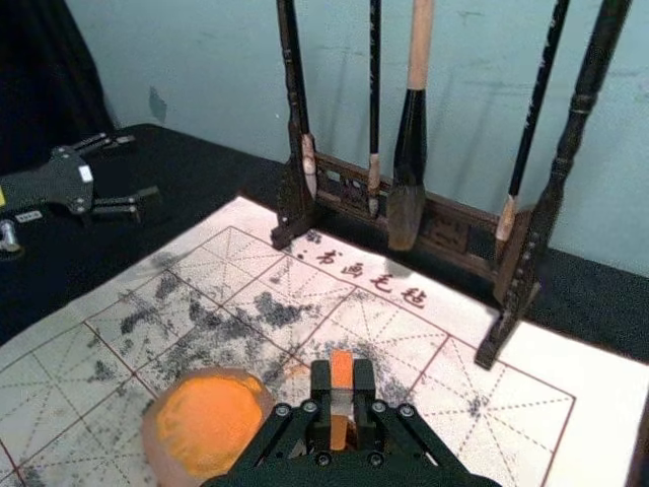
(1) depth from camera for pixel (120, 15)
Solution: 69.6 centimetres
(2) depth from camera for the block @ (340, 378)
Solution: 14.9 centimetres
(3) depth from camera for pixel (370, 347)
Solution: 34.6 centimetres
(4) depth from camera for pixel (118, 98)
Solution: 86.8 centimetres
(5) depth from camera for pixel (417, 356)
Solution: 33.3 centimetres
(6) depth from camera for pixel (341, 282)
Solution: 41.1 centimetres
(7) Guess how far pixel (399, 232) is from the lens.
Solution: 34.0 centimetres
